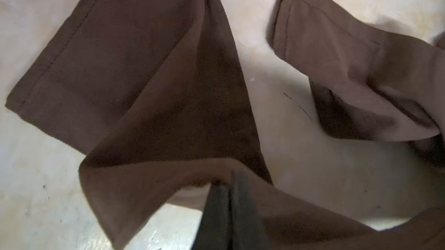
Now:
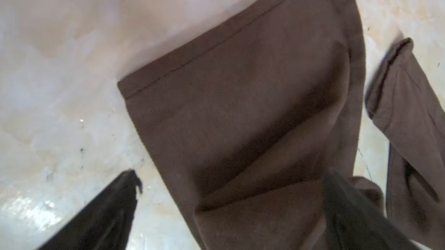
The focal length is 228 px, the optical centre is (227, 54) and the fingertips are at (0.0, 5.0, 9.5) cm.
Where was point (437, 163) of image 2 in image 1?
[333, 69]
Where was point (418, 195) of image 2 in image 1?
[338, 100]
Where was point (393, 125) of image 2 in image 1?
[288, 53]
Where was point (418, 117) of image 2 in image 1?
[314, 37]
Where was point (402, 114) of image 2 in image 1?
[296, 41]
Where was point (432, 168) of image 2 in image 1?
[326, 75]
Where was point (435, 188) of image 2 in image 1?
[334, 90]
